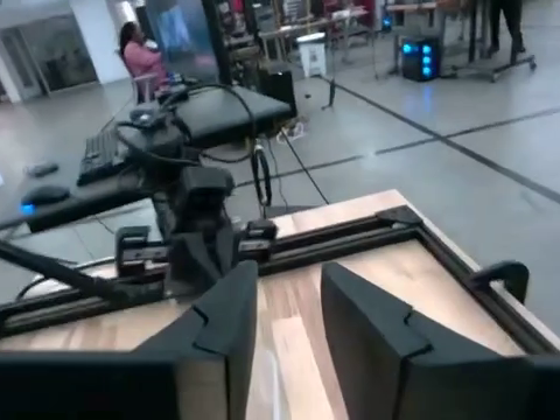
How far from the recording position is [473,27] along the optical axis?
4.264 meters

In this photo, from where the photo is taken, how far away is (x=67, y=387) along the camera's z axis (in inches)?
1.38

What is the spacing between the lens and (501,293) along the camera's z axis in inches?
19.55

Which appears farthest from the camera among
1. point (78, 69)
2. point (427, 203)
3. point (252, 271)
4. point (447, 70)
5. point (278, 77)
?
point (78, 69)

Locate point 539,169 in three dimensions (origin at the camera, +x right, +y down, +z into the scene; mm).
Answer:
(1595, -248, 2443)

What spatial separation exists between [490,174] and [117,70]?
5052 millimetres

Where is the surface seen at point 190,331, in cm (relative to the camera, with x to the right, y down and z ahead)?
(-1.5, 2.1, 6.4)

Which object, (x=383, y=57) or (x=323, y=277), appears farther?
(x=383, y=57)

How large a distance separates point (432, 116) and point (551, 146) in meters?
1.062

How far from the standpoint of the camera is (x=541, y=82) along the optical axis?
3.781m

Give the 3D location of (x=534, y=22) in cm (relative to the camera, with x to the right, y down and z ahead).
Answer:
(354.6, -261.4, 554.4)

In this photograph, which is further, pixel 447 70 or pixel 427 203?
pixel 447 70

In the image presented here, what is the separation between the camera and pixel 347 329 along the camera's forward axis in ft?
0.278

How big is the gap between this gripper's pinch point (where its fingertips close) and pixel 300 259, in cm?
53.1

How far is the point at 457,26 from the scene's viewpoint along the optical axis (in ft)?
15.636

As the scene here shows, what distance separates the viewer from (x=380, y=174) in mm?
2785

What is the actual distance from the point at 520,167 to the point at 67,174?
259.1 centimetres

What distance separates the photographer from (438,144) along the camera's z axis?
3032 millimetres

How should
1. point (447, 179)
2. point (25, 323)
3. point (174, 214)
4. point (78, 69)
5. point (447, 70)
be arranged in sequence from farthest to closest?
point (78, 69) → point (447, 70) → point (447, 179) → point (25, 323) → point (174, 214)

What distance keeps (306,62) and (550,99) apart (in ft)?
9.422

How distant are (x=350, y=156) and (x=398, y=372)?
10.309 feet

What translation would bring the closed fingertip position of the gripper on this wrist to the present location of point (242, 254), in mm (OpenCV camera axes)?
(-46, 31, 315)

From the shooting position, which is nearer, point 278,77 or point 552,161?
point 552,161

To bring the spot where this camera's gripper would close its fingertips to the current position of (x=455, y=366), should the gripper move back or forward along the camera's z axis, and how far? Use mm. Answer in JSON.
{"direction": "back", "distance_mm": 61}

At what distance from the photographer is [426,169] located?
2710 millimetres

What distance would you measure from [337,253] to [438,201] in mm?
1905

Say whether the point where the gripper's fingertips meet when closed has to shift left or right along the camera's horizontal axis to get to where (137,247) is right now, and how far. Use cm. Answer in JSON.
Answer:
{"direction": "left", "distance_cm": 15.2}
